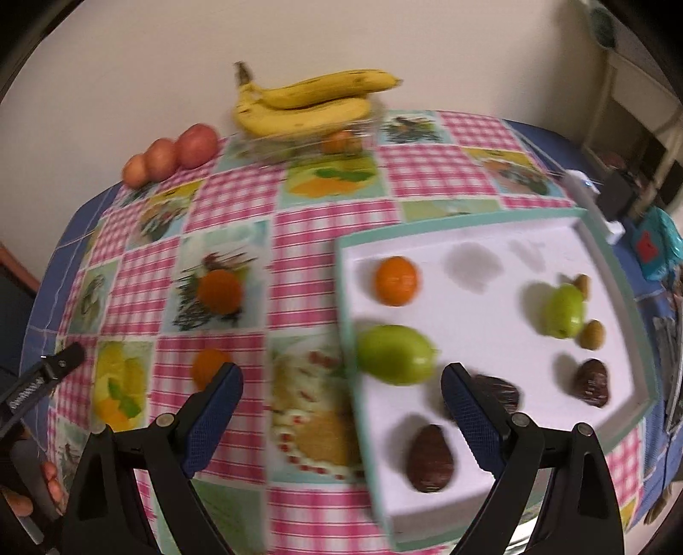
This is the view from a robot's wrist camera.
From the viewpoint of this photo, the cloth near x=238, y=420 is 7.0 inches away.
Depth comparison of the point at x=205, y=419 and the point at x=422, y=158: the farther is the point at x=422, y=158.
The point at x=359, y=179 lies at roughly 10.8 inches from the camera.
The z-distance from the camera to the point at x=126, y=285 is 10.1 inches.
